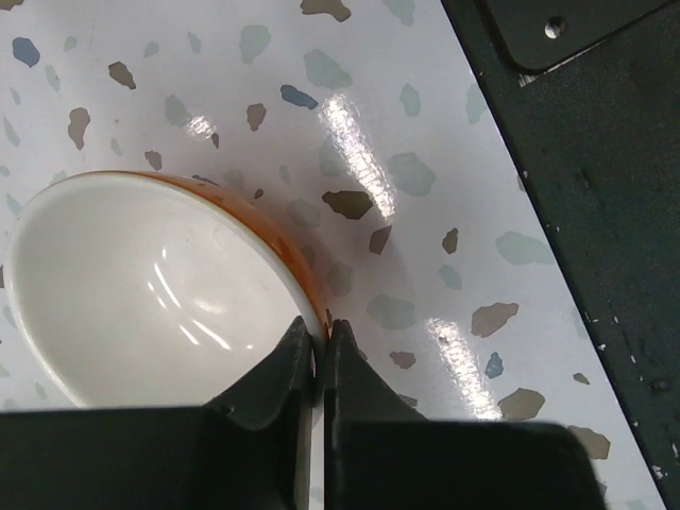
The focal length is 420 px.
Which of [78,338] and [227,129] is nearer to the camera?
[78,338]

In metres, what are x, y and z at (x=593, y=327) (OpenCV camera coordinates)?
(0.093, 0.026, 0.156)

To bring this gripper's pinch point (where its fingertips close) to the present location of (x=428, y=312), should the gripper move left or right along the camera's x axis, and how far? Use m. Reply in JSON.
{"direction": "right", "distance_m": 0.042}

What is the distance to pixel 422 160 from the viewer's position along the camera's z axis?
158 millimetres

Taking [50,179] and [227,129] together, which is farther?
[50,179]

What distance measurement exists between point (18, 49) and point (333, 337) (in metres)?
0.206

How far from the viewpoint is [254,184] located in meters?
0.179

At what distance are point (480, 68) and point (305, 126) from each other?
0.225 ft

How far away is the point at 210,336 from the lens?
173mm

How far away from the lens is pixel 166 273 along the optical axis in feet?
0.547

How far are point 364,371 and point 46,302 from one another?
0.399 ft

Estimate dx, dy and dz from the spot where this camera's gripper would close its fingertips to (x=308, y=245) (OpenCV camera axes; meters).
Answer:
(-0.008, -0.030, 0.031)

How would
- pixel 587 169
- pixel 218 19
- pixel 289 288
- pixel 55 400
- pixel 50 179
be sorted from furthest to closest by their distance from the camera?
pixel 55 400
pixel 50 179
pixel 218 19
pixel 587 169
pixel 289 288

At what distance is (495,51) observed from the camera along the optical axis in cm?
14.0

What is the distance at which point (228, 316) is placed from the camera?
172 millimetres

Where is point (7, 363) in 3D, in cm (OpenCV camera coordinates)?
(-21.1, 6.6, 25.5)

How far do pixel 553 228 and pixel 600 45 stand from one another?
6.1 centimetres

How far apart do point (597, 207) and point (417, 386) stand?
0.102 m

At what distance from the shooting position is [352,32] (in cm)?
15.2

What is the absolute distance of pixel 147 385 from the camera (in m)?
0.162

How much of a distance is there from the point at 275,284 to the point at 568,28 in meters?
0.132

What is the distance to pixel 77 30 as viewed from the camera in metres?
0.182

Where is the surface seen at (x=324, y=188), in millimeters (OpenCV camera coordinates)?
(-9, -29, 171)

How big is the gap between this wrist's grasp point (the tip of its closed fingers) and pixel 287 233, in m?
0.046

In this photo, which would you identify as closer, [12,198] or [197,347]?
[197,347]

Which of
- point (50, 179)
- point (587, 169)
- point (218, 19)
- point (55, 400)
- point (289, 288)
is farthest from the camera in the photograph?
point (55, 400)

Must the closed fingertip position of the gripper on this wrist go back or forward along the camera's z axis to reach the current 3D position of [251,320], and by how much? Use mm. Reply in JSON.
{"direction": "forward", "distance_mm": 22}
